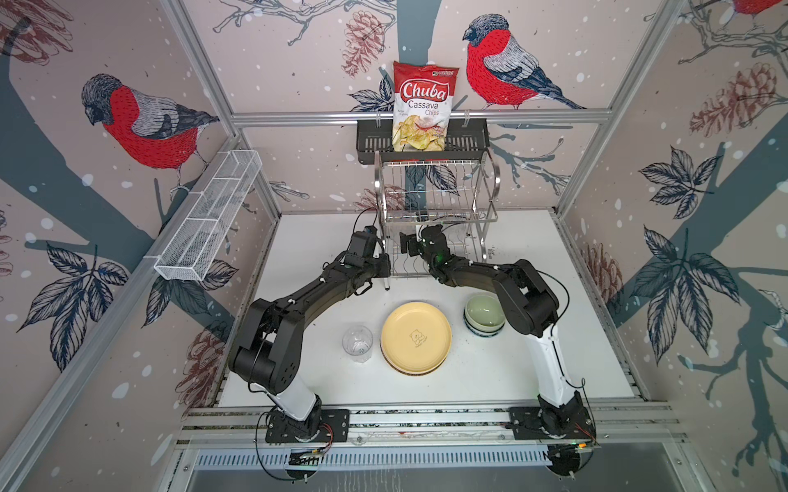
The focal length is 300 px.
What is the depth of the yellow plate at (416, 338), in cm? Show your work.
Edges: (379, 338), (452, 338)
Physical span ~ 20.8 cm
Apparent span = 452 - 379 = 73 px
Distance = focal length * physical span / apparent span = 300 * 20.8 / 73 = 85.5 cm
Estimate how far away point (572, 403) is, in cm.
64.4
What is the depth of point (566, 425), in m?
0.64
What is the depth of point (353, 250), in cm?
72.2
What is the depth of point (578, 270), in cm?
107.0
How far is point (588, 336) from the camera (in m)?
0.90
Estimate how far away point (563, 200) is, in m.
1.22
